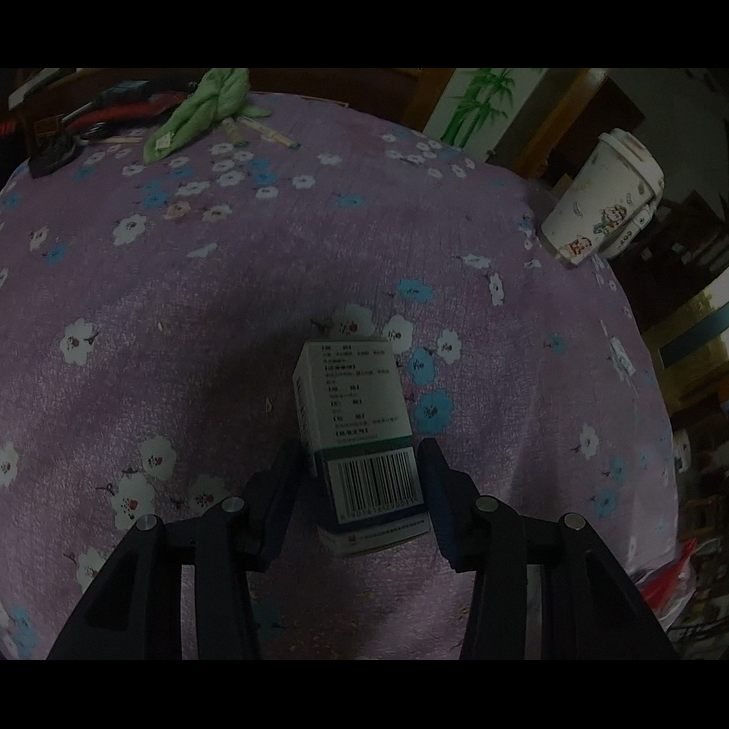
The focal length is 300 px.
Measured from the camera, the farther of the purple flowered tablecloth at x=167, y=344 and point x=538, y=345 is point x=538, y=345.
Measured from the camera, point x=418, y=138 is 32.7 centimetres away.
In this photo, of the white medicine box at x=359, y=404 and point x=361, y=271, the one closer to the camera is the white medicine box at x=359, y=404.
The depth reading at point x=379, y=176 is 24.1 centimetres.
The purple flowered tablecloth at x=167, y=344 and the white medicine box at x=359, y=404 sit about 9.7 centimetres from each other.
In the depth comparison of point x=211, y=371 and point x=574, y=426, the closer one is point x=211, y=371.
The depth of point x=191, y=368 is 12.2 centimetres.
